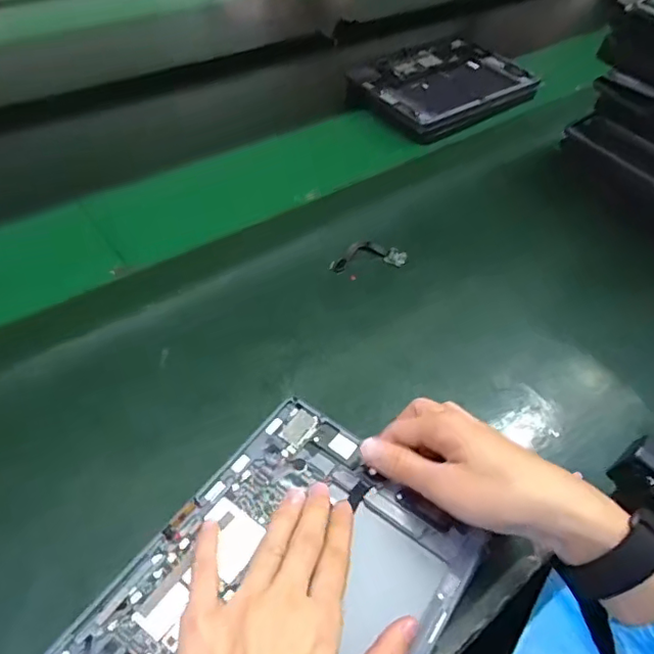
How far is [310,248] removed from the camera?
56.0 cm

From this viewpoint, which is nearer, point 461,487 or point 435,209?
point 461,487

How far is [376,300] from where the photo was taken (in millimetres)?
536

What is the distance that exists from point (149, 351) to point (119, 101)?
48.4cm

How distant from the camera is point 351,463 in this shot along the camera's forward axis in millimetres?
398

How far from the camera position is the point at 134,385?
0.450 metres

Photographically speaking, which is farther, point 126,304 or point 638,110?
point 638,110

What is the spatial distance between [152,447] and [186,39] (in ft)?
4.214

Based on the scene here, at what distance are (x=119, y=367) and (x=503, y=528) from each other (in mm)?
308

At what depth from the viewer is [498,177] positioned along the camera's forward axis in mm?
678

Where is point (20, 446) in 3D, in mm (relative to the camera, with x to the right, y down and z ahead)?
(-225, 88, 419)

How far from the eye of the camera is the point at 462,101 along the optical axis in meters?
0.758

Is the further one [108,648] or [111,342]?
[111,342]

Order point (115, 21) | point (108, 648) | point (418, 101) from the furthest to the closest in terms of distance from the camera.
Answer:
point (115, 21) → point (418, 101) → point (108, 648)

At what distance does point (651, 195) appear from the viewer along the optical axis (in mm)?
620

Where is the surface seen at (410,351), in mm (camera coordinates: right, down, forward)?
(73, 21, 502)

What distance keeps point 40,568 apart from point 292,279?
30.1cm

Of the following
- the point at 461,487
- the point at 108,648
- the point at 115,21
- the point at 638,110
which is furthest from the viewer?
the point at 115,21

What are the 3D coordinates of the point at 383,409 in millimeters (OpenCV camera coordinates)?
(46, 67, 466)

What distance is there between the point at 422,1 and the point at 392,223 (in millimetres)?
1188

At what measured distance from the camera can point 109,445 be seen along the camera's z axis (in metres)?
0.427

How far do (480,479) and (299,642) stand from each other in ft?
0.458

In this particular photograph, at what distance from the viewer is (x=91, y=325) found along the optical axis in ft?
1.553
